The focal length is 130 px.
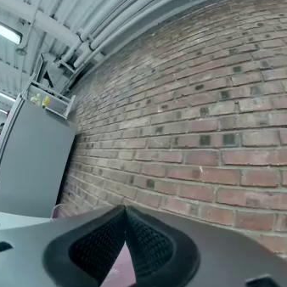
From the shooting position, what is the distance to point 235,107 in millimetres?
400

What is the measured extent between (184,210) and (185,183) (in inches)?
3.55

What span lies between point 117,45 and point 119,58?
0.271m

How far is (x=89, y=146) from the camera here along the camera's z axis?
91.3cm

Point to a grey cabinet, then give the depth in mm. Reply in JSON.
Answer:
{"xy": [26, 162], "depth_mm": 691}

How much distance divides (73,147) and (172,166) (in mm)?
1001

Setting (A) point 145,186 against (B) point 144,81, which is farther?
(B) point 144,81

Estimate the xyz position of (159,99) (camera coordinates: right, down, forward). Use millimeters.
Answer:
(82, -220, 632)

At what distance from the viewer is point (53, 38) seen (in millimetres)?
1402

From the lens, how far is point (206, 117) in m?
0.456

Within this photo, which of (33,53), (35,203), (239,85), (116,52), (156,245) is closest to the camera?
(156,245)

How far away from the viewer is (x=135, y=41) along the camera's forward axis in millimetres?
1112

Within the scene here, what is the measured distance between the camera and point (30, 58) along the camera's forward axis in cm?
175.7

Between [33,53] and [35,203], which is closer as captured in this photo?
[35,203]

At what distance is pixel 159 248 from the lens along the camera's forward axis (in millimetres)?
66

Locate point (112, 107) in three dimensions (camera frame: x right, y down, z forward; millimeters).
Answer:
(-222, -264, 893)

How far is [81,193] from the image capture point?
0.778 m

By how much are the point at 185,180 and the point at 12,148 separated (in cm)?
104.9
